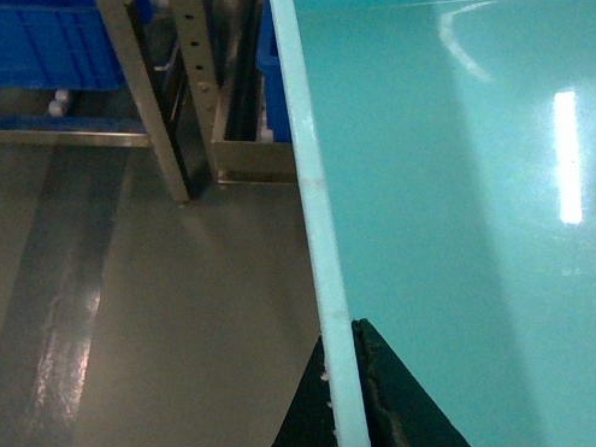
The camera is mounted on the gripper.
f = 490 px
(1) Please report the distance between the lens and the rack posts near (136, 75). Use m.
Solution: It's about 0.825 m away.
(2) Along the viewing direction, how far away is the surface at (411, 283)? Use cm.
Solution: Estimated at 16.6 cm.
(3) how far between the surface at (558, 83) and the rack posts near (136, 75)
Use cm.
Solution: About 76.1 cm, straight-line.
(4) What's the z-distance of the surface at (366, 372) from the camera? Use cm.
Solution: It's roughly 7.9 cm from the lens.
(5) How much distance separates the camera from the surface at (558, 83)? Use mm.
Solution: 188 mm, roughly.
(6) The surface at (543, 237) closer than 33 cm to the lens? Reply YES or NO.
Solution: YES.
